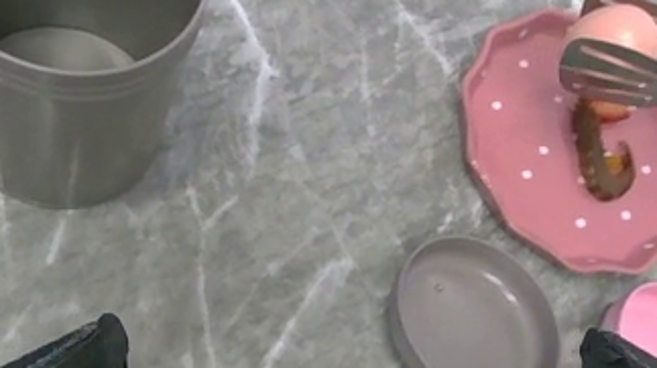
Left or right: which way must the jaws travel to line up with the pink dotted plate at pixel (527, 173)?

The pink dotted plate at pixel (527, 173)? right.

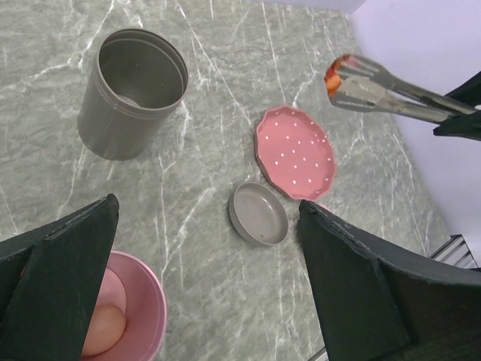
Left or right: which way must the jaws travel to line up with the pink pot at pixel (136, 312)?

The pink pot at pixel (136, 312)? left.

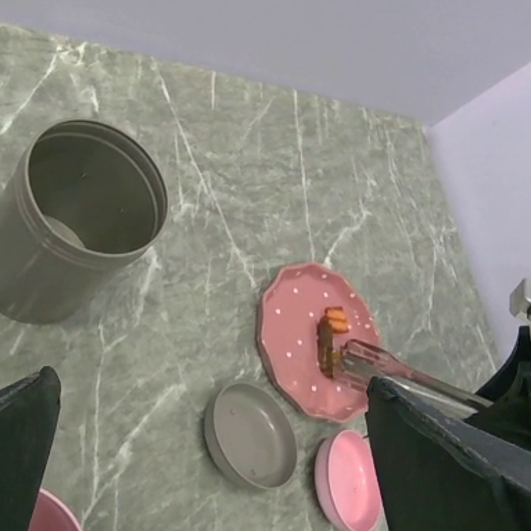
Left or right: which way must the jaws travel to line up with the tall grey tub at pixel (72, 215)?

The tall grey tub at pixel (72, 215)? left.

